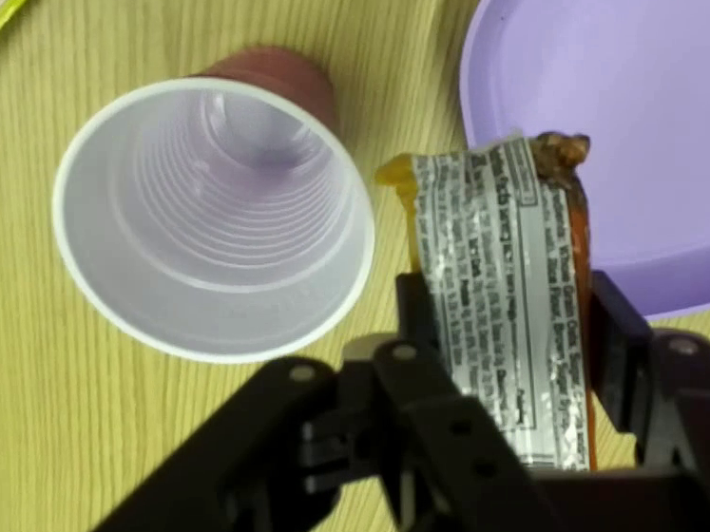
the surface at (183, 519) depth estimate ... 8.8 centimeters
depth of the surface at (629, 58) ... 28.6 centimeters
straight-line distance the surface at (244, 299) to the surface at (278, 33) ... 11.7 centimeters
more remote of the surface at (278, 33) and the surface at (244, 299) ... The surface at (278, 33)
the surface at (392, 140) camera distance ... 31.0 centimeters
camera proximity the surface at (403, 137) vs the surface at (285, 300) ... The surface at (285, 300)
